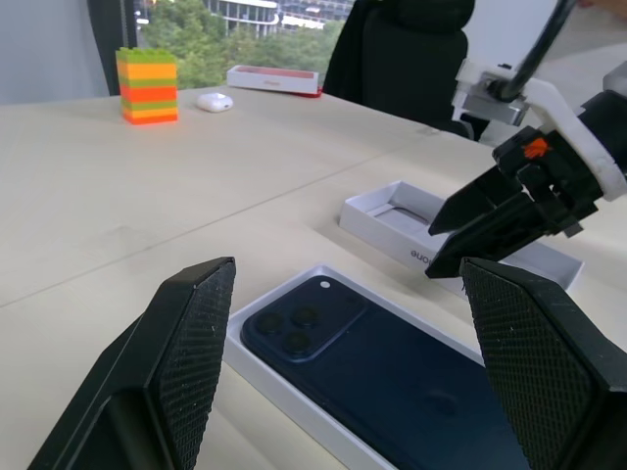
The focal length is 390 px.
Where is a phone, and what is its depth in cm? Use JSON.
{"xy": [409, 396], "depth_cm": 17.6}
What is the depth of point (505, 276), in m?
0.08
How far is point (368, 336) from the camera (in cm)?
20.4
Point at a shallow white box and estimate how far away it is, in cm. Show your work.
Pixel: (286, 80)
Edge pixels: (227, 75), (318, 83)
Size in the image = √((318 - 227)² + (83 - 75)²) = 91 px
Physical size ≈ 16.5 cm
Depth = focal length · physical size / size in the image = 390 · 16.5 / 91 = 70.7 cm
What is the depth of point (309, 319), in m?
0.20
